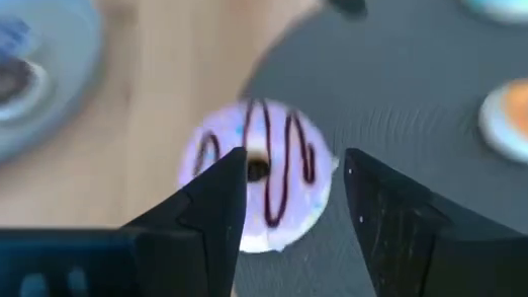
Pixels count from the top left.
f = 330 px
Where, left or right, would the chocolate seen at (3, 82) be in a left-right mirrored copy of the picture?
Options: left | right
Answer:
right
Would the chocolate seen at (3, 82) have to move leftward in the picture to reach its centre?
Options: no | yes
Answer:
no
